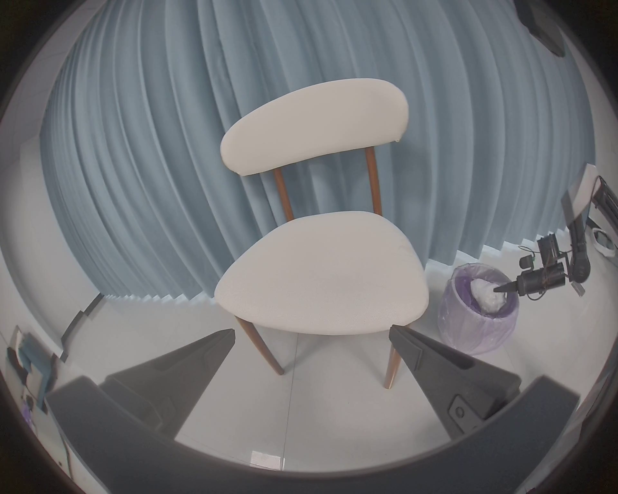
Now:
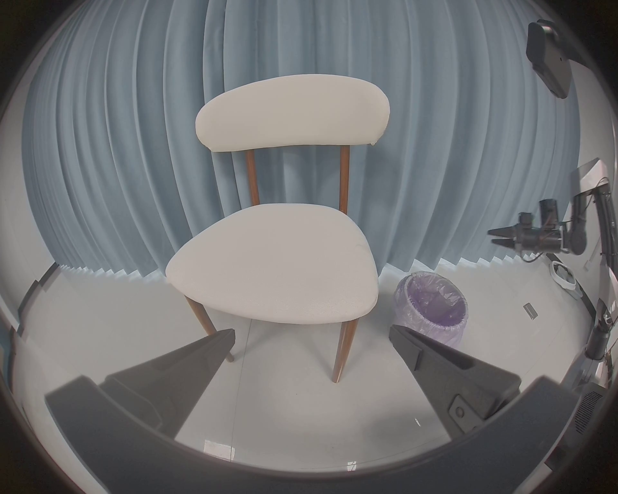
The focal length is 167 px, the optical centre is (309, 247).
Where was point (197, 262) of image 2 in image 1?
[244, 283]
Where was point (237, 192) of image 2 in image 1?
[271, 210]
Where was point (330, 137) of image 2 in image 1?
[353, 142]
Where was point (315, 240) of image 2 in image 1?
[357, 247]
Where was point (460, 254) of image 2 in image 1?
[502, 237]
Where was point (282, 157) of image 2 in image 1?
[309, 169]
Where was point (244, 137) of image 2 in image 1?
[269, 157]
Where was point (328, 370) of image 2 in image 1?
[380, 376]
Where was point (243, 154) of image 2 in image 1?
[271, 173]
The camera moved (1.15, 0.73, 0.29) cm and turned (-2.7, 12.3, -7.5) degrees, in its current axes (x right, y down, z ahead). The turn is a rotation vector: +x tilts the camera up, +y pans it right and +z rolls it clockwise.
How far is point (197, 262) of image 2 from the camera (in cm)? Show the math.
Same point in image 1: (244, 283)
Lens distortion: too large to triangulate
Depth ~ 27.2 cm
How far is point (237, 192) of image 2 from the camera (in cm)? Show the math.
Same point in image 1: (271, 210)
Lens distortion: small
Corrected for the turn = (271, 210) rotated by (2.7, -12.3, 7.5) degrees = (236, 191)
Parallax in x = 236 - 237 = -1 px, too small to triangulate
Depth ~ 55.8 cm
